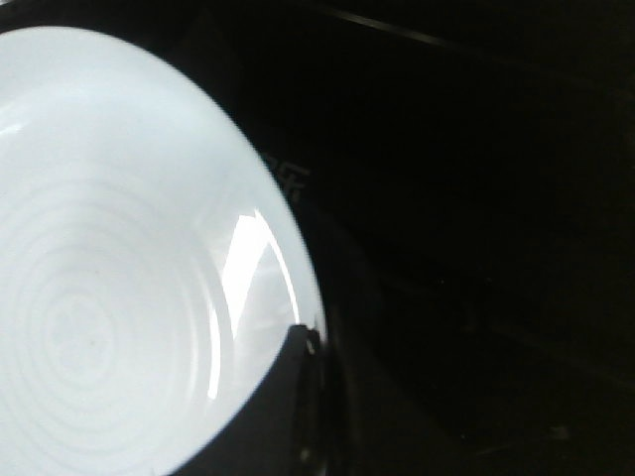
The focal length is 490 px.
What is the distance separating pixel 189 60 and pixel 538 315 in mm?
179

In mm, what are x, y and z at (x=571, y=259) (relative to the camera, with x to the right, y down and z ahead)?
(91, 12, 175)

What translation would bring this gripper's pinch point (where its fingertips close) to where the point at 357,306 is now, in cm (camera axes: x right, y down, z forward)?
(1.4, -0.1, 7.2)

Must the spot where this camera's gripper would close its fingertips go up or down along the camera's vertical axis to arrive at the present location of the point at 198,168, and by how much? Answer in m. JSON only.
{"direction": "up", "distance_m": 0.048}

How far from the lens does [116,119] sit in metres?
0.136

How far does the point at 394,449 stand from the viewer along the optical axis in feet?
0.217

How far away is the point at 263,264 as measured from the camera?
5.05 inches

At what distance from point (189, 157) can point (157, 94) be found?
0.019 m

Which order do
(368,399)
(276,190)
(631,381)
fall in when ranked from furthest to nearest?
1. (631,381)
2. (276,190)
3. (368,399)

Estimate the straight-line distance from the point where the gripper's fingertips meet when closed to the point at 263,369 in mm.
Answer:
20

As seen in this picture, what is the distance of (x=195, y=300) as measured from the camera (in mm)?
133

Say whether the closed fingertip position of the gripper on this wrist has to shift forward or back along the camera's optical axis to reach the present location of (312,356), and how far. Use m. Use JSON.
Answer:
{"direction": "back", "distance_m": 0.021}

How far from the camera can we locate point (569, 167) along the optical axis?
18.0cm

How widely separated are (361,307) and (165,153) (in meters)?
0.095

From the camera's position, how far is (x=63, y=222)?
141mm

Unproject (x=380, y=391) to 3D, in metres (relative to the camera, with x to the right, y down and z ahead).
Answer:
(0.011, 0.028, 0.082)

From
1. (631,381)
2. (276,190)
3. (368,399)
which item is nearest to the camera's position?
(368,399)

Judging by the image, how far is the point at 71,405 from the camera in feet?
0.455

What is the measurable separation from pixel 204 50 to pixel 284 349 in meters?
0.167

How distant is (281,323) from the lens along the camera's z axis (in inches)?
4.99

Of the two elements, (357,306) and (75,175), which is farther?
(357,306)

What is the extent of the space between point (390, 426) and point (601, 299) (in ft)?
0.435

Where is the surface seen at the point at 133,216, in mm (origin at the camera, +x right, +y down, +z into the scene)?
(-51, -3, 138)

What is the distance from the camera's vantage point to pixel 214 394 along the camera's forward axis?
132 millimetres

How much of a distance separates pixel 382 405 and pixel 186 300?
72mm

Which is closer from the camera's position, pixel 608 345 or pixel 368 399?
pixel 368 399

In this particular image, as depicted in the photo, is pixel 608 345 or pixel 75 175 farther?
pixel 608 345
